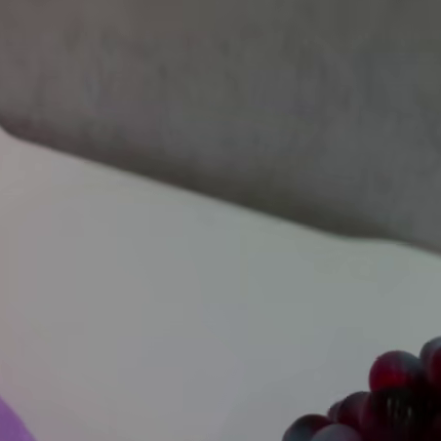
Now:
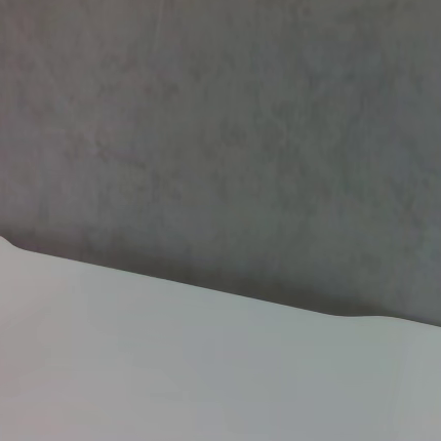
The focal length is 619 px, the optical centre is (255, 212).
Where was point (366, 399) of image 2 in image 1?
[364, 326]
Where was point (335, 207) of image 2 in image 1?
[350, 124]
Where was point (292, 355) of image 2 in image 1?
[292, 274]
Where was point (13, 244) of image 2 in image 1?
[8, 132]
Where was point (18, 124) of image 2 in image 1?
[14, 2]
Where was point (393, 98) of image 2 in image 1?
[427, 9]
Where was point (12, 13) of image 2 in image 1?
out of view
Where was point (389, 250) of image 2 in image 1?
[401, 173]
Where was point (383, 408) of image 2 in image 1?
[379, 336]
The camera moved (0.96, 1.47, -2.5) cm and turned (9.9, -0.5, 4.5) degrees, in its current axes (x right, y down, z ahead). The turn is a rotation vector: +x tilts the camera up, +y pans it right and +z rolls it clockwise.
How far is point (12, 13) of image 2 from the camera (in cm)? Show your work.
Match in image 1: out of view, so can't triangulate
Depth ~ 59.2 cm
